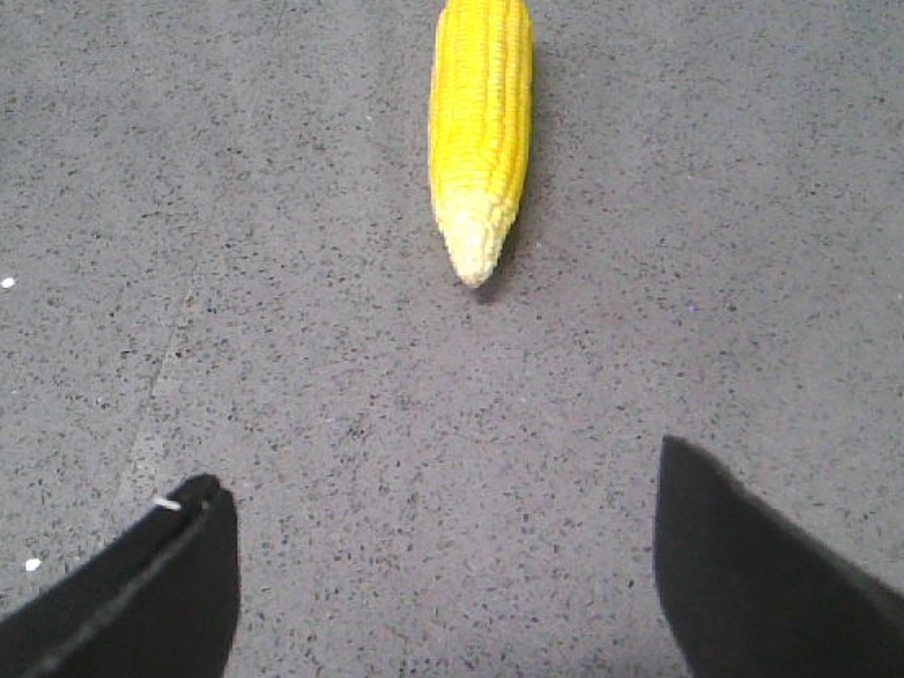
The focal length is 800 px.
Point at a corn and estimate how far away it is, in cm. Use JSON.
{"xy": [482, 62], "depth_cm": 37.3}
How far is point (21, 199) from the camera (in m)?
0.382
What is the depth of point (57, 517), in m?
0.288
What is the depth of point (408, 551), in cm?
28.0
